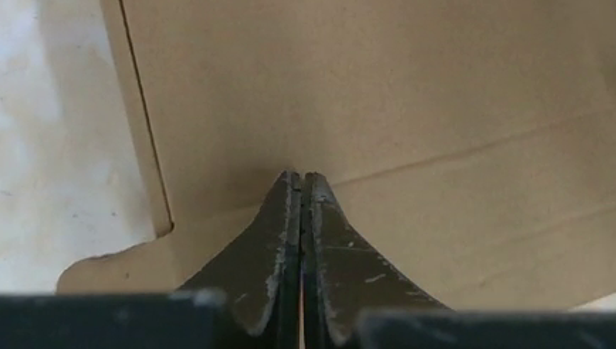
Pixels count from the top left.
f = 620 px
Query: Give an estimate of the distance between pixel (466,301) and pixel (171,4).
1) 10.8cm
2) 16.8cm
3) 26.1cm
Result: 1) 10.8cm
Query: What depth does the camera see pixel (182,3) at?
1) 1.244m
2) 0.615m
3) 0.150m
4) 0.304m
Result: 3) 0.150m
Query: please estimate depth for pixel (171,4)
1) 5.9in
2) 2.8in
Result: 1) 5.9in
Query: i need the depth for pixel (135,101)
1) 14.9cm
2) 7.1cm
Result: 1) 14.9cm
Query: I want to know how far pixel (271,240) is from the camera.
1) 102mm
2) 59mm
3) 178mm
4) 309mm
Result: 1) 102mm
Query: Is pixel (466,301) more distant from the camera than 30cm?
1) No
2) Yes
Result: 1) No
